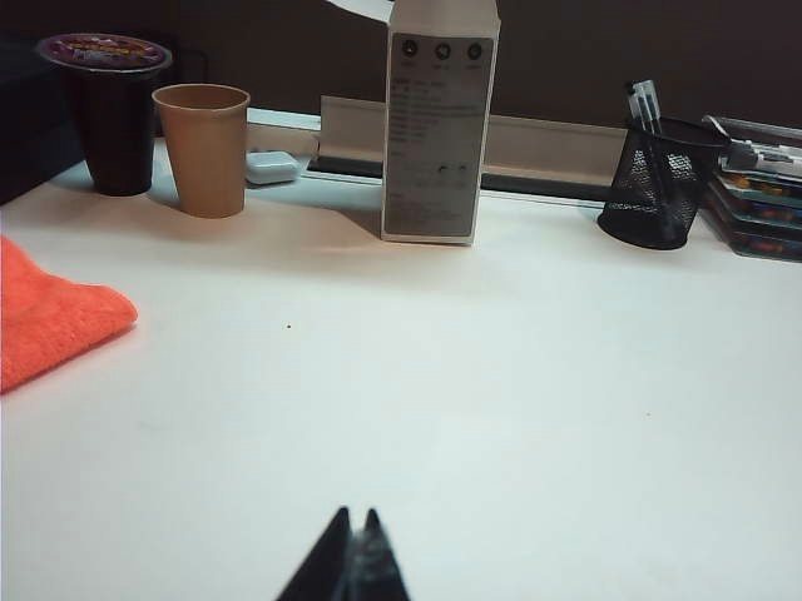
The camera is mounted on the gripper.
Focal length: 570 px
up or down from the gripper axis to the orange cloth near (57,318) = down
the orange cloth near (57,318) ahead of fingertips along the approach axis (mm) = 207
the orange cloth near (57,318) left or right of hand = left
